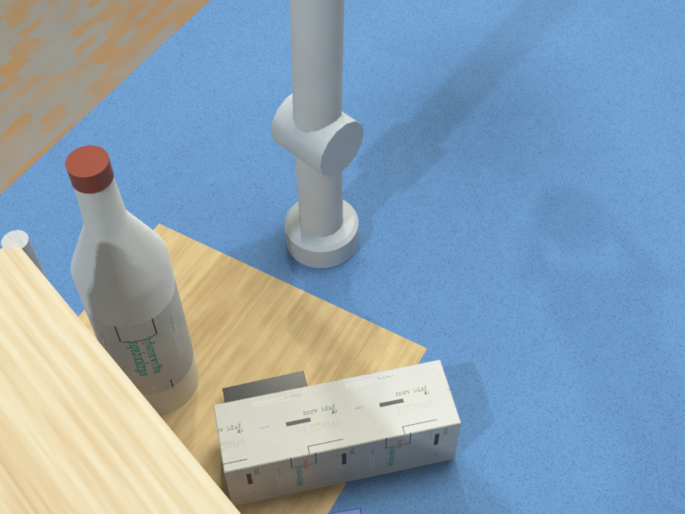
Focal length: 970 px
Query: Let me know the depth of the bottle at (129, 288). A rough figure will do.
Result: 74cm
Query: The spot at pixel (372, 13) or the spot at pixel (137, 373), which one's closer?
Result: the spot at pixel (137, 373)
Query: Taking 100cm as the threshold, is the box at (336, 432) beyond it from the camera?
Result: nope
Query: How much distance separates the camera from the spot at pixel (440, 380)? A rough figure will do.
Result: 83cm
